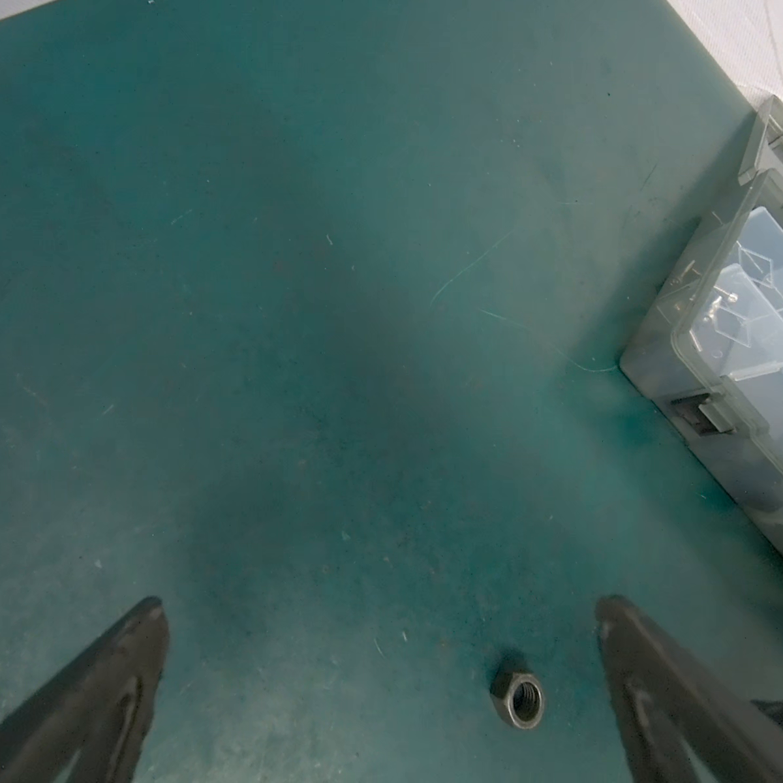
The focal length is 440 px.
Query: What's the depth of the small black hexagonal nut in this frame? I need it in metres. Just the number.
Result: 0.20
